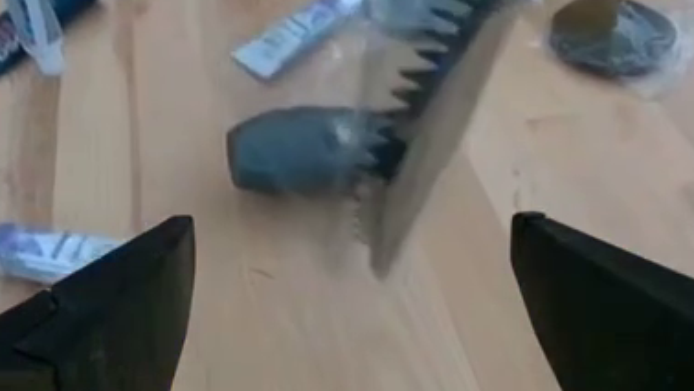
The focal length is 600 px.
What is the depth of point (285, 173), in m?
0.297
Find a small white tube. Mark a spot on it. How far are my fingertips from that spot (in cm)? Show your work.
Where the fingertips would meet: pixel (351, 239), depth ≈ 10.9 cm
Small white tube: pixel (21, 252), depth ≈ 27.4 cm
Forward = object depth − fingertip depth = 27.4 − 10.9 = 16.5 cm
Right of the fingertips ≈ -13.7 cm
Down from the fingertips ≈ 3.5 cm
Total distance = √(forward² + right² + down²) = √(16.5² + (-13.7)² + 3.5²) = 21.7 cm
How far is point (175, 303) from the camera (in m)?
0.092
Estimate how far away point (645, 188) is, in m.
0.335
